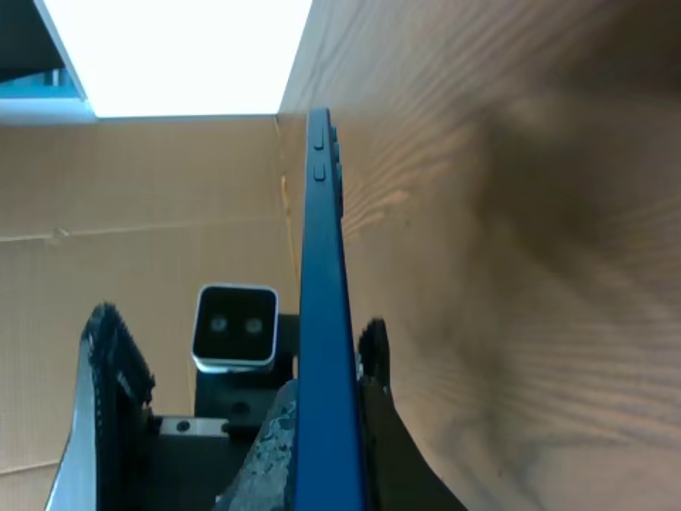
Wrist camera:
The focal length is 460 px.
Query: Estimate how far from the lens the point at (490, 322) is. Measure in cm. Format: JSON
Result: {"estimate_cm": 31.0}
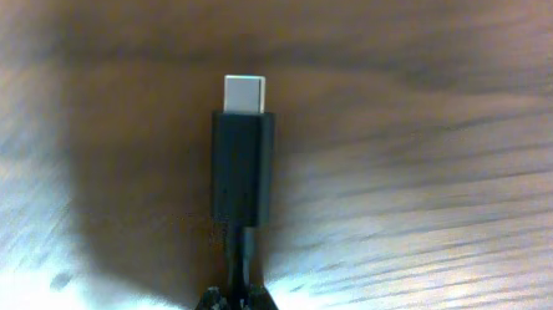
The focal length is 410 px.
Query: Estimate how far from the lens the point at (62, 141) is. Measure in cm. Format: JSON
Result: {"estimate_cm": 7.8}
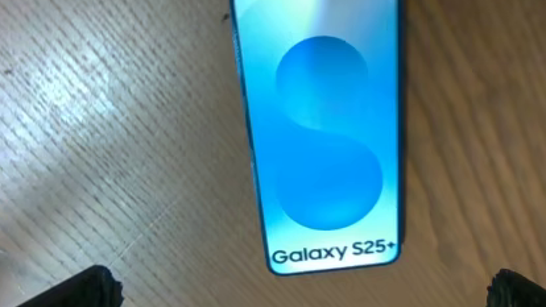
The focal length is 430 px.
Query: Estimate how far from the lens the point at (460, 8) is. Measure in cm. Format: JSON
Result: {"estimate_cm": 19.4}
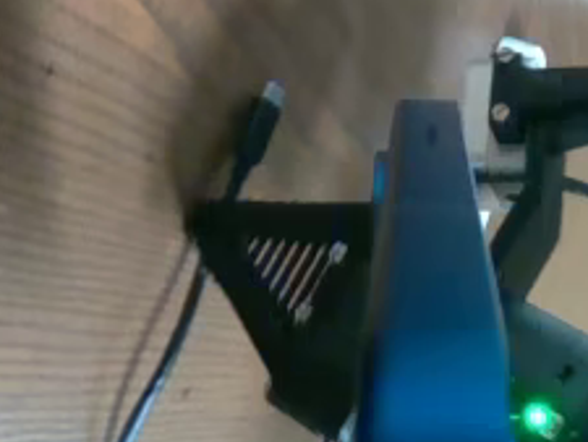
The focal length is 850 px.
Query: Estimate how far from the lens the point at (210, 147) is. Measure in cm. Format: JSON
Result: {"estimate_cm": 29.7}
